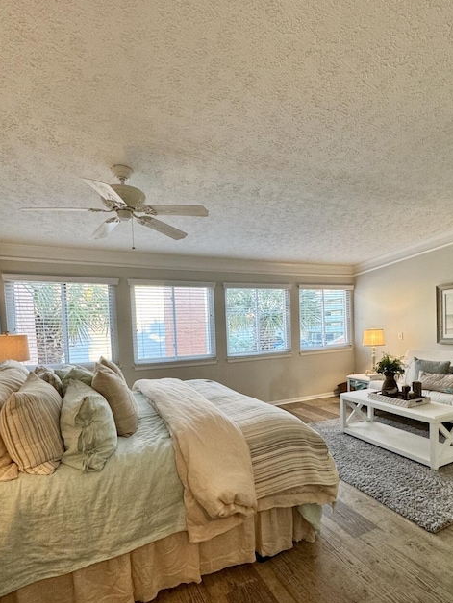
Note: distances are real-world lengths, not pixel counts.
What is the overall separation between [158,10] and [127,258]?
3.57 meters

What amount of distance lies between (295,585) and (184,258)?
4222 mm

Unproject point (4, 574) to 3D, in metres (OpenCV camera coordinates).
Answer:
(-0.93, 1.15, 1.32)

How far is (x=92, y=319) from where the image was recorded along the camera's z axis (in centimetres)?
460

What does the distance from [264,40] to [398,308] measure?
15.3ft

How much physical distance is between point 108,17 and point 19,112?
0.86m

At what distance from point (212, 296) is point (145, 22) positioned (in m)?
3.89

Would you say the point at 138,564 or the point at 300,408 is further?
the point at 300,408

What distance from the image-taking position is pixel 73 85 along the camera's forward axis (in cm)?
179

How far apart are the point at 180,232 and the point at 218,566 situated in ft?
7.69

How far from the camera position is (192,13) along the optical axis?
143 cm

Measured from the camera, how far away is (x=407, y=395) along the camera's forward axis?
3.09 metres

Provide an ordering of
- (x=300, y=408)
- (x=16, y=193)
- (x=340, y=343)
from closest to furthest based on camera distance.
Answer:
(x=16, y=193) → (x=300, y=408) → (x=340, y=343)

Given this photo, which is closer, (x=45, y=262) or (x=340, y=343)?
(x=45, y=262)

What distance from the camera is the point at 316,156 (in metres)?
2.44

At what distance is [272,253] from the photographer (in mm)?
5058

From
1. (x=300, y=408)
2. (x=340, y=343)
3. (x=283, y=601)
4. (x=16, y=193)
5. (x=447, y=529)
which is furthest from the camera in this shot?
(x=340, y=343)

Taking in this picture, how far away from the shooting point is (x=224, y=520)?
1593 mm

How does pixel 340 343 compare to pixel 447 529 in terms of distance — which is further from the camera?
pixel 340 343

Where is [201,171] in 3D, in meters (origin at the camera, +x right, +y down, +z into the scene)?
(-0.17, -0.96, 2.63)

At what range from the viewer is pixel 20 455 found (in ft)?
4.82

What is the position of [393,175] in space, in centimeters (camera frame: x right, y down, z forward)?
(141, -104, 272)

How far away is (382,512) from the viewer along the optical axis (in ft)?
6.77
